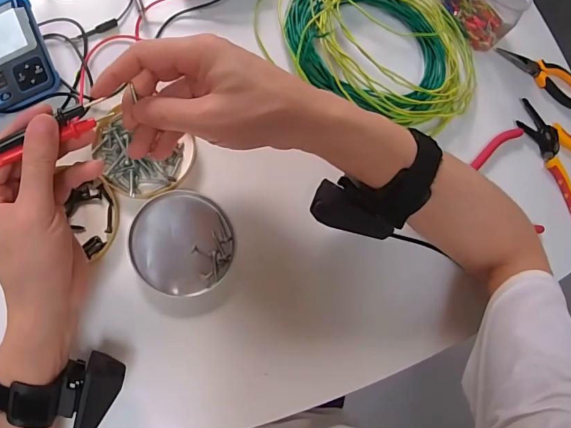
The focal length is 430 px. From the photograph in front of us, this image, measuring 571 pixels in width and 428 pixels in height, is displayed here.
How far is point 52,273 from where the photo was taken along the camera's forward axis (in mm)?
212

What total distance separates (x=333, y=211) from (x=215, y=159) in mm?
108

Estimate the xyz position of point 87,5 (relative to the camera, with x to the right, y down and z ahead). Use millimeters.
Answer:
(-186, -212, 354)

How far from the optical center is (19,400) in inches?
8.30

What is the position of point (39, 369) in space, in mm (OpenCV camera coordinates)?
(-148, 99, 219)

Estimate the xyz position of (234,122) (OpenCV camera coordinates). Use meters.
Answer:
(-0.028, -0.051, 0.235)

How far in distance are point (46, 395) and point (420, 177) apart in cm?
28.7

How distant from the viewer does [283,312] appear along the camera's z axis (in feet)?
1.12

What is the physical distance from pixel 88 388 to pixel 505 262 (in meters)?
0.33

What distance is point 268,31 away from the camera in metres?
0.38

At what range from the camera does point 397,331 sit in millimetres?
356

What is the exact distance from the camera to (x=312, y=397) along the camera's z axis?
1.104 feet

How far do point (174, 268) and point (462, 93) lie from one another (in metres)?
0.34

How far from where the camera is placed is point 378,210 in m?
0.31

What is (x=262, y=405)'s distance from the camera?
0.32m

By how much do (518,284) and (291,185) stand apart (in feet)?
0.67

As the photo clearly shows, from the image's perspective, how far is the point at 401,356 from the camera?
35.7 centimetres
